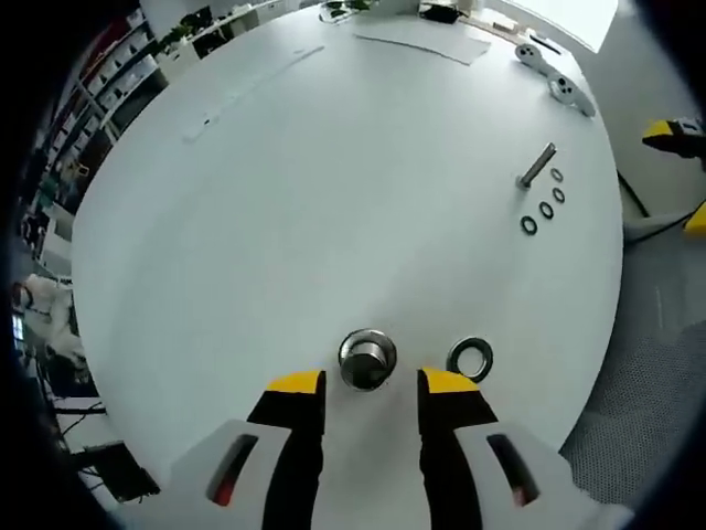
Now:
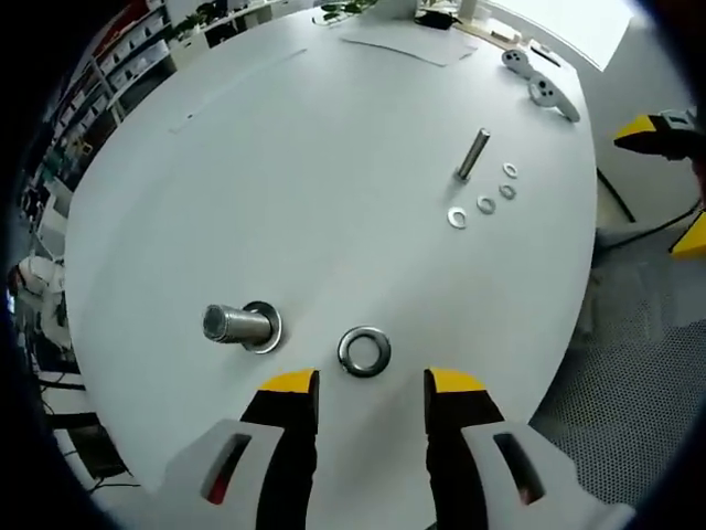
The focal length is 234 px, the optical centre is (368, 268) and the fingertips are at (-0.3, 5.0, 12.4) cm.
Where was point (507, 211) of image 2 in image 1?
[561, 213]
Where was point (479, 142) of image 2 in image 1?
[546, 156]
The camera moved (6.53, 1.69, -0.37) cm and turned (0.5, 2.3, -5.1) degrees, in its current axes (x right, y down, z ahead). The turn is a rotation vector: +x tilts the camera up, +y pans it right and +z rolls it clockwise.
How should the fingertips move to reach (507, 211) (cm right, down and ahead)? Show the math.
Same point in image 1: (561, 213)
Lens distortion: too large to triangulate
Depth ≈ 18.7 cm
Right of the camera ≈ 13.1 cm
Down from the camera ≈ -5.4 cm
Offset = (right, down, depth) - fingertips = (13.1, -5.4, 18.7) - (-0.3, 5.0, 12.4) = (13.4, -10.4, 6.3) cm
Would the fingertips close on that exact spot? no
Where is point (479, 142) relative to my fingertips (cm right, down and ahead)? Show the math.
Same point in image 1: (546, 156)
Lens distortion: too large to triangulate
Depth ≈ 14.7 cm
Right of the camera ≈ 8.6 cm
Down from the camera ≈ -9.7 cm
Offset = (right, down, depth) - fingertips = (8.6, -9.7, 14.7) - (-0.3, 5.0, 12.4) = (8.9, -14.7, 2.3) cm
Would the fingertips close on that exact spot? no
